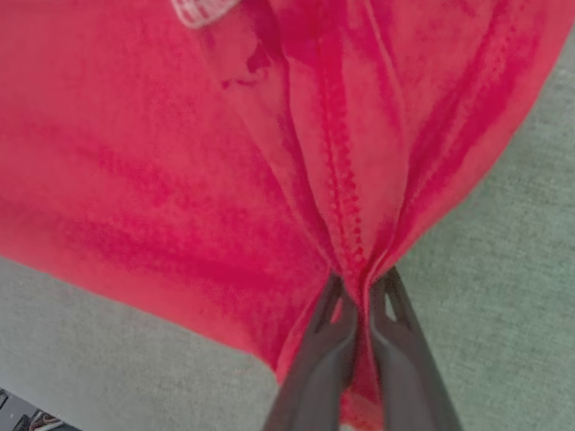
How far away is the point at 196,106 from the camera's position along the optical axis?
0.125m

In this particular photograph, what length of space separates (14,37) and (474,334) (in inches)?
7.05

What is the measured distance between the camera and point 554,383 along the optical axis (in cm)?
10.6

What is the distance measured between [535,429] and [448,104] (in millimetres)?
102

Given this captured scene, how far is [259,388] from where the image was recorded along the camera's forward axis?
149mm

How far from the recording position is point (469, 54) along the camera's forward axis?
8.9cm

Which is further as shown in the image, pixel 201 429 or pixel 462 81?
pixel 201 429

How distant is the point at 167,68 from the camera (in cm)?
12.6

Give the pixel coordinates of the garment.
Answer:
[41,114]

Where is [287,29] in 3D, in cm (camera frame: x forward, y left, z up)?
(9.9, 0.0, 4.7)

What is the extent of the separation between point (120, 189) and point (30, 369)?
0.117 meters

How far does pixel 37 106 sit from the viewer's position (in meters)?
0.148

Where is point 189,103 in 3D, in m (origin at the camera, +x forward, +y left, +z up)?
(0.125, 0.029, 0.034)

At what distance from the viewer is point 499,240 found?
10.2 centimetres

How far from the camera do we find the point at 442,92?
0.094 m

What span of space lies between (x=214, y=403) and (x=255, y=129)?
10.8cm

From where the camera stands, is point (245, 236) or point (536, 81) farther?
point (245, 236)

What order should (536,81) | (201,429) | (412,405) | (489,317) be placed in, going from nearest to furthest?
(412,405), (536,81), (489,317), (201,429)
